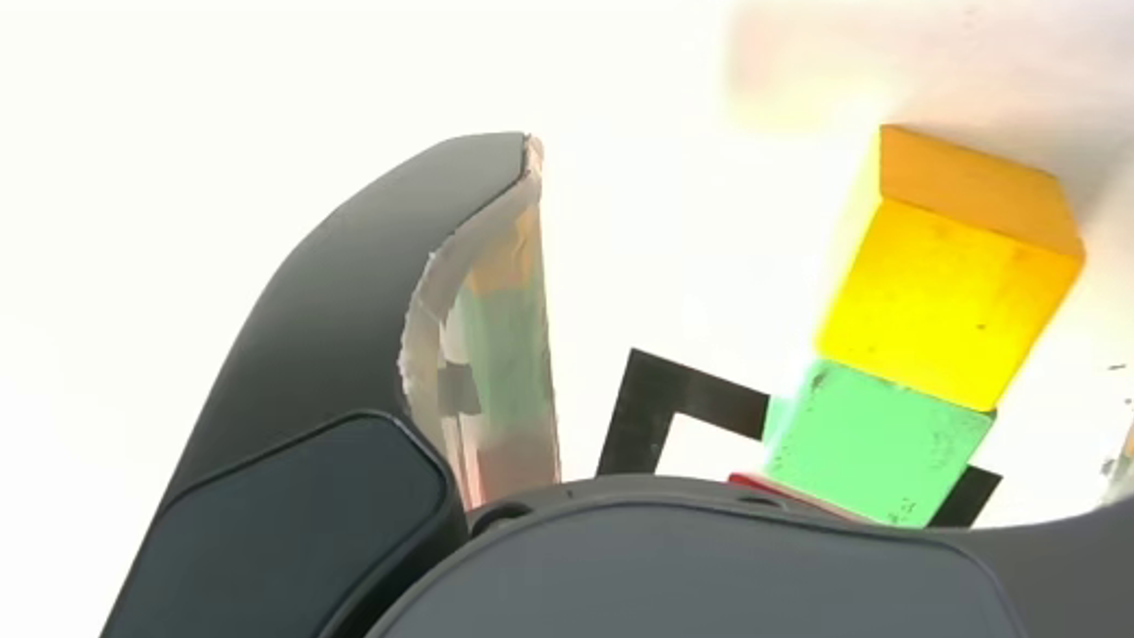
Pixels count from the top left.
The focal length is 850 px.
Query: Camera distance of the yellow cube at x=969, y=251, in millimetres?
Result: About 162 millimetres.
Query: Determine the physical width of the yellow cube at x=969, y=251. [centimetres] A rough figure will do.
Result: Maybe 4 centimetres.
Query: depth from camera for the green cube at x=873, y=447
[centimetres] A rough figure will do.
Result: The camera is 19 centimetres from the green cube at x=873, y=447.
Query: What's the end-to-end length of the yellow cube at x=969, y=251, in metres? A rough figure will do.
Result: 0.05 metres end to end.
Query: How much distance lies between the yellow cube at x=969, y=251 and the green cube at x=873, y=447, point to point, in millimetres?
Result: 55 millimetres or so.
